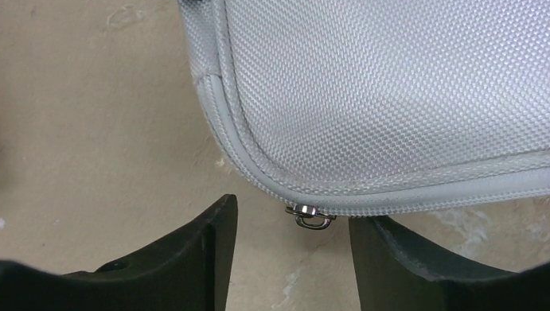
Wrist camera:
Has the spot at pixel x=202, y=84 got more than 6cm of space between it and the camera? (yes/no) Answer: yes
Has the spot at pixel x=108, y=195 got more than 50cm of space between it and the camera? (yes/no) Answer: no
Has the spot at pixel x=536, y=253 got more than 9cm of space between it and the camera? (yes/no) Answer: yes
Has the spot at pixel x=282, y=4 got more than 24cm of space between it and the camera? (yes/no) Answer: no
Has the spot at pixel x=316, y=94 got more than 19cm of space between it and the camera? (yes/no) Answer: no
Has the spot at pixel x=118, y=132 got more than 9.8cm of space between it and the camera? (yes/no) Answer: yes
